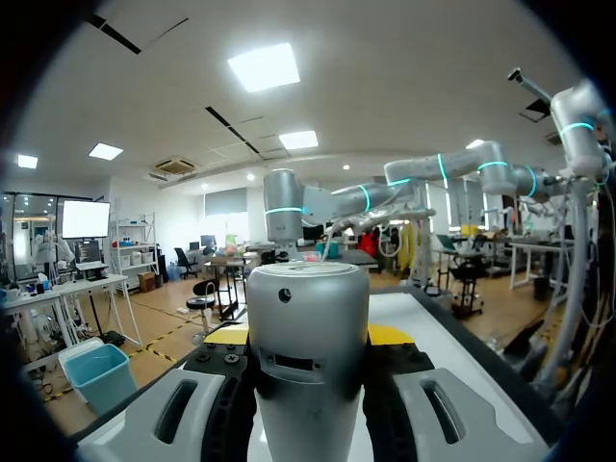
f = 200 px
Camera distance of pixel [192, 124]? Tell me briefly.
The distance from the camera to pixel [192, 124] is 2148 mm.
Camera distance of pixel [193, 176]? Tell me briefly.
The distance from the camera to pixel [193, 176] is 4127 mm.
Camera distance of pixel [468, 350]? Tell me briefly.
The distance from the camera to pixel [468, 350] is 285 mm.
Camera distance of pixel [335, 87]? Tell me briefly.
The distance from the camera to pixel [335, 87] is 1838 mm.
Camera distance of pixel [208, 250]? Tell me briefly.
The distance from the camera to pixel [208, 250] is 4693 mm.
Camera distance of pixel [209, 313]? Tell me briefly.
The distance from the camera to pixel [209, 313] is 2295 mm.
